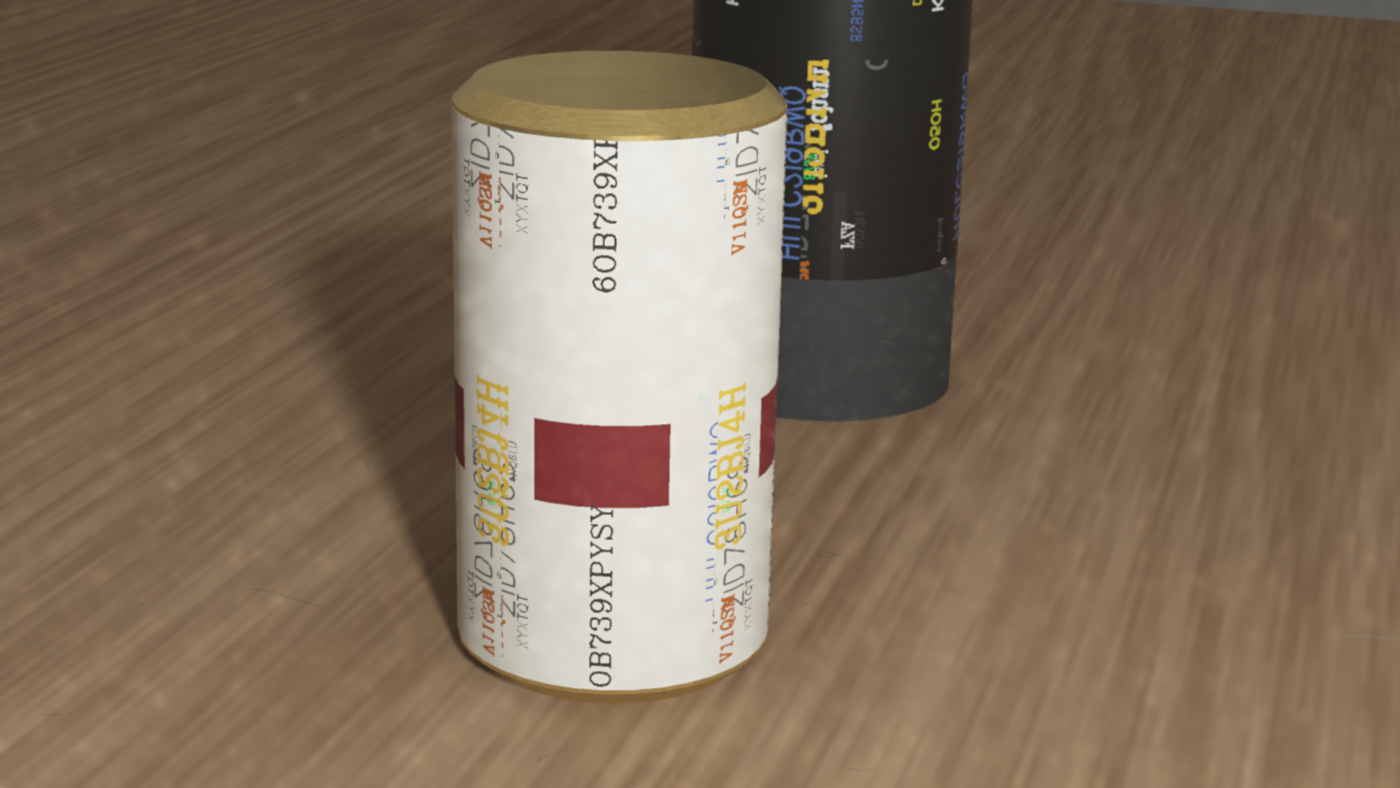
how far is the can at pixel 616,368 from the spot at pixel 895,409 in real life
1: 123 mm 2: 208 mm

2

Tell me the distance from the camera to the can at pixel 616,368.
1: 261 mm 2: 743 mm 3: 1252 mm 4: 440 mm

4

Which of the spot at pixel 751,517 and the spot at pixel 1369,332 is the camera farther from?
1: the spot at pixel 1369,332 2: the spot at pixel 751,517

1

